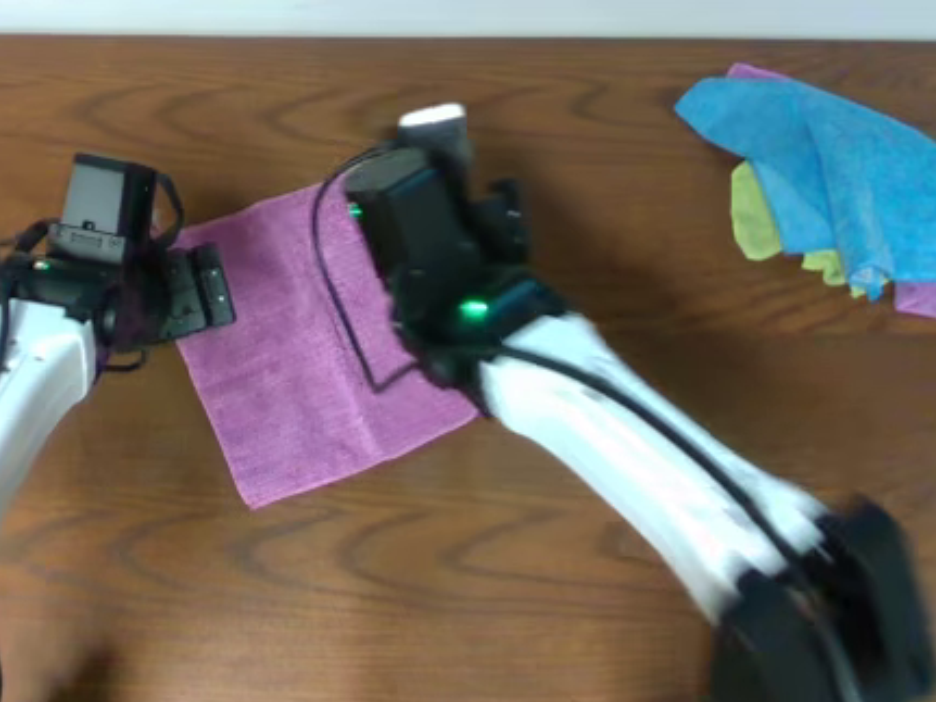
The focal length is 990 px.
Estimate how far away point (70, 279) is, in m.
0.60
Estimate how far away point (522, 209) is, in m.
0.73
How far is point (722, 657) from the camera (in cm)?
44.3
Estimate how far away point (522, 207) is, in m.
0.73
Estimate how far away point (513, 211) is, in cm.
72.8
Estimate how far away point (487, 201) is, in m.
0.70
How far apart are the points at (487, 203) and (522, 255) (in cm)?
6.0
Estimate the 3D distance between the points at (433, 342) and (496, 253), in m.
0.17
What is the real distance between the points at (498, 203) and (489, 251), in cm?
3.8
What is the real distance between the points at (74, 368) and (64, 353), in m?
0.02
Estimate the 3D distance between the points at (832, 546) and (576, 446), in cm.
12.8
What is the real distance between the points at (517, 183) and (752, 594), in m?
0.38
